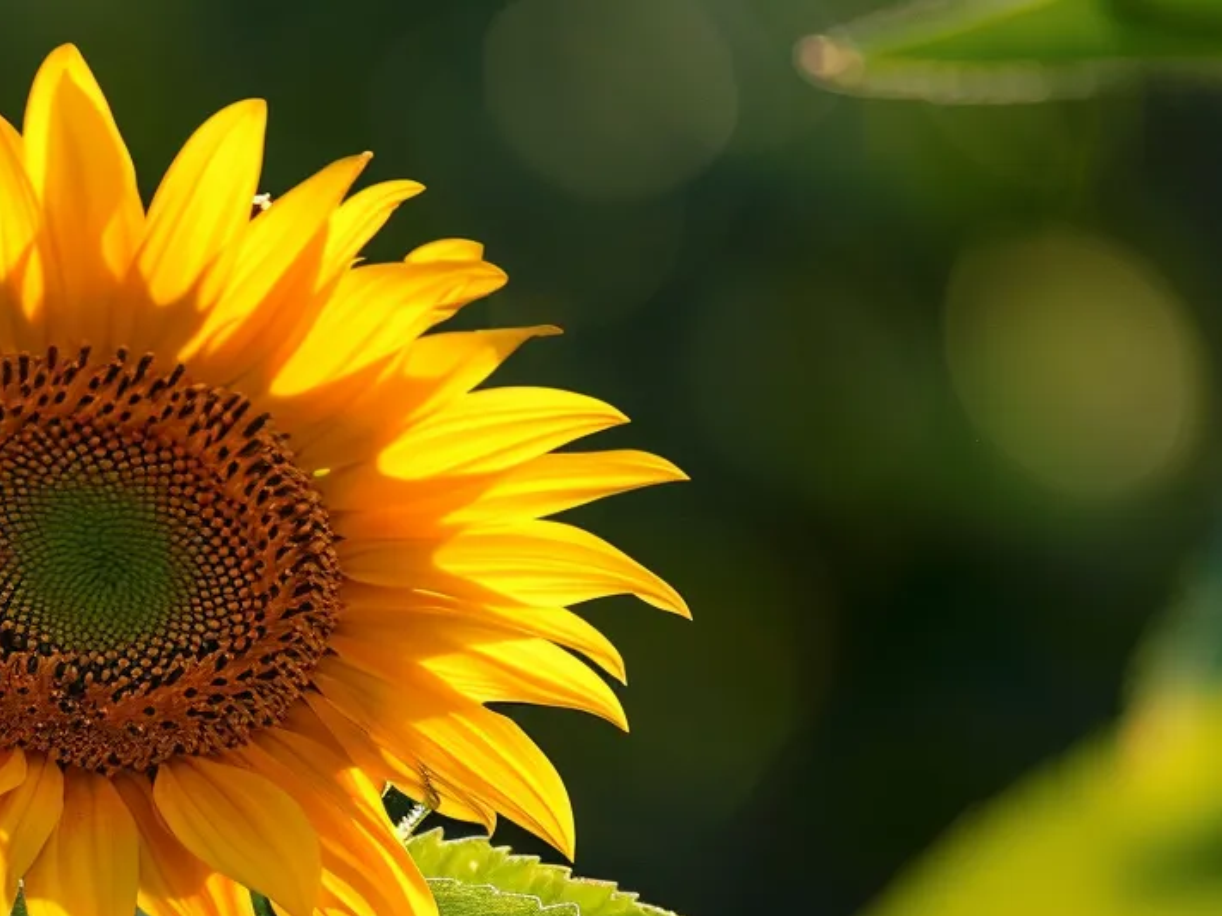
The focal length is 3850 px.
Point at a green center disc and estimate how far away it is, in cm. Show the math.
Pixel: (91, 566)
Edges: (12, 512), (169, 619)
Size in pixels = sqrt((169 - 12)^2 + (619 - 512)^2) = 190 px
Physical size: about 3.0 cm
Distance = focal length * physical size / size in pixels = 3850 * 3.0 / 190 = 60.8 cm
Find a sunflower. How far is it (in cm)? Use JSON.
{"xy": [119, 528], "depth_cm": 62.6}
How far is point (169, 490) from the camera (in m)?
0.616
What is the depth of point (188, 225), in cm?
58.8
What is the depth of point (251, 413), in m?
0.606
